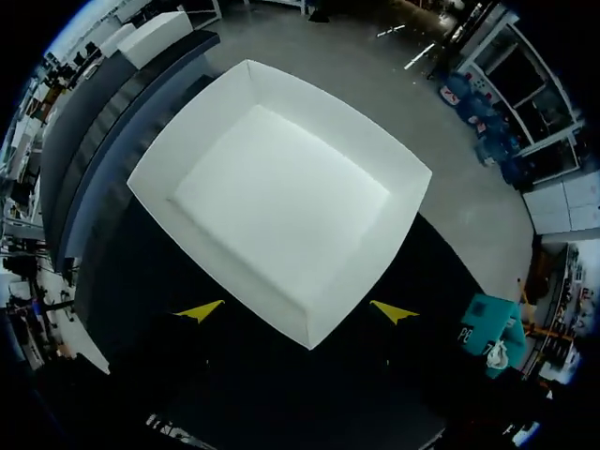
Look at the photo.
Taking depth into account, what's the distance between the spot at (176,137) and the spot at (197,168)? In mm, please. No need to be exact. approx. 110 millimetres
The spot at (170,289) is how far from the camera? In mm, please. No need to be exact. approx. 353 millimetres
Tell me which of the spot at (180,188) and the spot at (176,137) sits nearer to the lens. the spot at (176,137)
